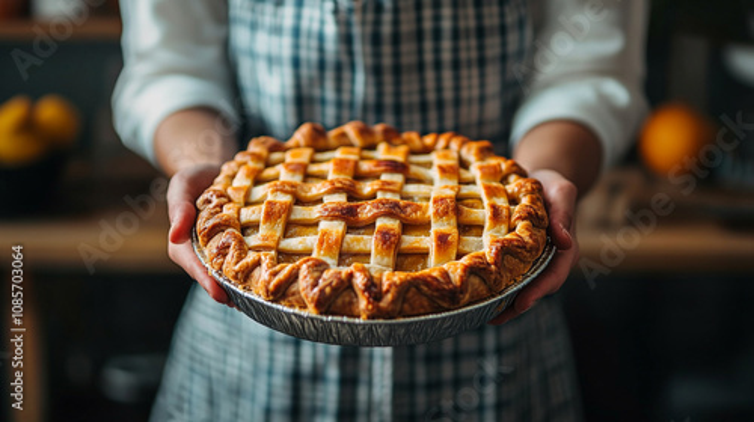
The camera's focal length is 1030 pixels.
The picture puts the spot at <647, 204> at a depth of 123.4 centimeters.
How much farther the baked lattice strip @ <352, 189> is than the aluminum pie tin @ <374, 327> from the camera: 9.3 centimeters.
In camera coordinates, the orange fruit @ <673, 137> has a depth of 119.3 centimeters.
From the viewpoint of this photo, the spot at <118, 169> is 134.8 centimeters away.
